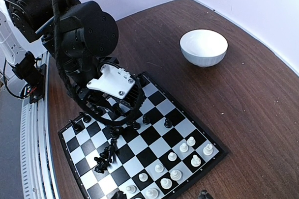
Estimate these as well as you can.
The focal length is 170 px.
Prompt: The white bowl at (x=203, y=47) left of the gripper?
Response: No.

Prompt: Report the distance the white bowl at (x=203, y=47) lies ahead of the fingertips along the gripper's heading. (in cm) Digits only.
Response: 40.4

